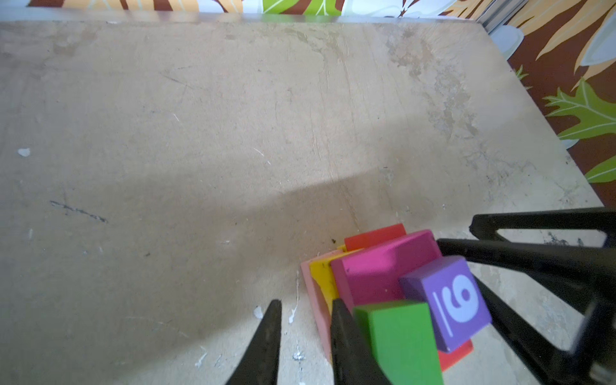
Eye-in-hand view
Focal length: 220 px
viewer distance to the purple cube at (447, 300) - 94 millimeters
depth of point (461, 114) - 272 millimeters
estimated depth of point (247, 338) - 131 millimeters
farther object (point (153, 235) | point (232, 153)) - Point (232, 153)
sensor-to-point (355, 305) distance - 97 millimeters
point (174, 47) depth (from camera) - 179 millimeters
